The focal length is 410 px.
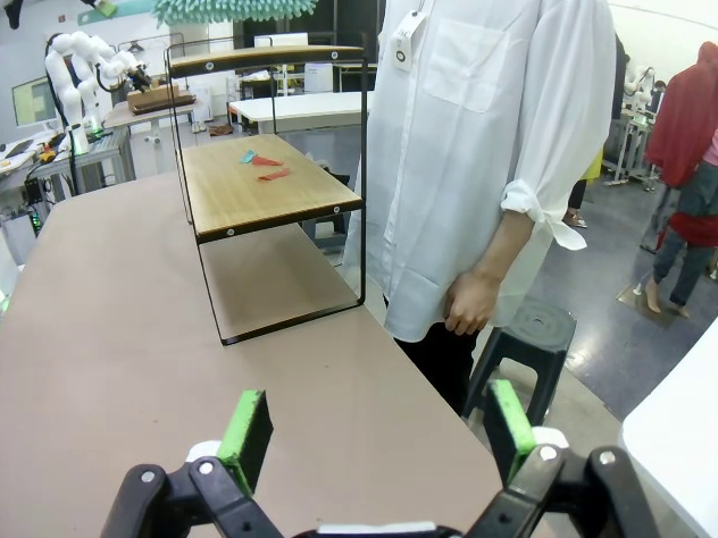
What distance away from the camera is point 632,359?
5.175ft

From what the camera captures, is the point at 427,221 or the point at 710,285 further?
the point at 710,285

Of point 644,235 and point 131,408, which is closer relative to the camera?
point 131,408

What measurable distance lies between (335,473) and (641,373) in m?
1.75

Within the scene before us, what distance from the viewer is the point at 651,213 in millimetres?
3062

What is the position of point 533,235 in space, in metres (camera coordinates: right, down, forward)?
(0.284, -0.056, 0.625)

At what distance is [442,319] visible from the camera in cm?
74.2

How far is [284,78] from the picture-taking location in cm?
494.5

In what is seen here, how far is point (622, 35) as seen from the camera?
3997mm

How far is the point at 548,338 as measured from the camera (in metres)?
1.19

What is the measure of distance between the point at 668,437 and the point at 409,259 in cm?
50.7

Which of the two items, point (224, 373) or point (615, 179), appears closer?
point (224, 373)

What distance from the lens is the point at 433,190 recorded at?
0.65 m

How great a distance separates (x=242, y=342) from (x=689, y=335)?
7.502ft

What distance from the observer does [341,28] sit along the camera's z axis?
18.338ft

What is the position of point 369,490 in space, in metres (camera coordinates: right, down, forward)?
(0.010, 0.206, 0.342)

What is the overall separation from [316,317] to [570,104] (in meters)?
0.47

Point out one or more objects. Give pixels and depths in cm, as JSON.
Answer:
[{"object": "black stool", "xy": [525, 337], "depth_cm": 119.3}, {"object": "shelf", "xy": [264, 188], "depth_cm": 52.6}]
